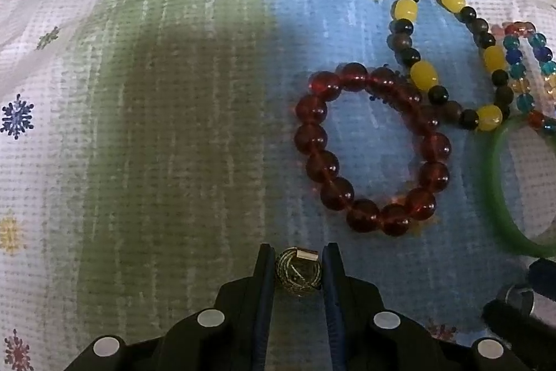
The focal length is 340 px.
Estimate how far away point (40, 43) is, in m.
0.148
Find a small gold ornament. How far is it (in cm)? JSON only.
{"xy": [297, 279], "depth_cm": 12.1}
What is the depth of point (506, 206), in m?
0.133
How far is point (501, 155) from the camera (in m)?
0.143
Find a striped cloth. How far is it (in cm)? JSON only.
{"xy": [180, 28], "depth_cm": 15.0}
